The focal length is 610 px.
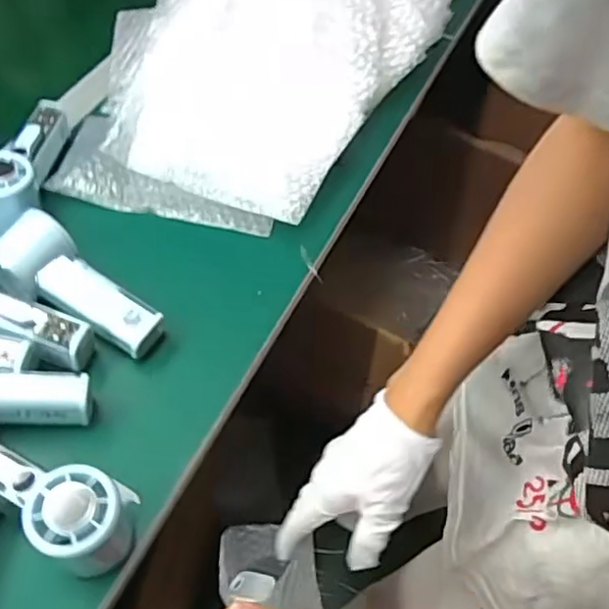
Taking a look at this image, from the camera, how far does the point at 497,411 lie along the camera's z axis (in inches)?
19.71

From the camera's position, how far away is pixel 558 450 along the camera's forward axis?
40.1 centimetres

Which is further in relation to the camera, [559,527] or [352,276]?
[352,276]

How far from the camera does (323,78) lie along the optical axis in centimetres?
63.8

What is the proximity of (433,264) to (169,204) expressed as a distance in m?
0.876

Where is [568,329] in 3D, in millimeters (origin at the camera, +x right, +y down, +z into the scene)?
(152, 16, 367)

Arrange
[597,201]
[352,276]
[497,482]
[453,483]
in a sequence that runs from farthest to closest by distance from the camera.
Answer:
1. [352,276]
2. [453,483]
3. [497,482]
4. [597,201]

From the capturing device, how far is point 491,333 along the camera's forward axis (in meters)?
0.396

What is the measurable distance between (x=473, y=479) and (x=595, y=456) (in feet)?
0.768

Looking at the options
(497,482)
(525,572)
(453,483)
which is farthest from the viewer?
(453,483)

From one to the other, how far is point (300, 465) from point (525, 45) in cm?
89.4

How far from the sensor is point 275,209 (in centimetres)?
56.3

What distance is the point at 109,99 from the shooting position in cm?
65.3

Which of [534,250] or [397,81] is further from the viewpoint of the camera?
[397,81]

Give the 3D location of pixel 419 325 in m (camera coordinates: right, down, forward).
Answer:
(0.229, 0.045, 1.255)

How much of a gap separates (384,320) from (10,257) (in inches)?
34.00

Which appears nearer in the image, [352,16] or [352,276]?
[352,16]

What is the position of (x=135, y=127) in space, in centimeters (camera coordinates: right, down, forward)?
(-16.6, -17.1, 60.7)

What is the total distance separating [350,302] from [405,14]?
606 mm

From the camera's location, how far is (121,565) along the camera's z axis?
15.71 inches

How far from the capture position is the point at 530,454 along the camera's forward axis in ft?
1.405

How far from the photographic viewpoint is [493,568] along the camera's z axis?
447 mm

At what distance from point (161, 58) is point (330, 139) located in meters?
0.183
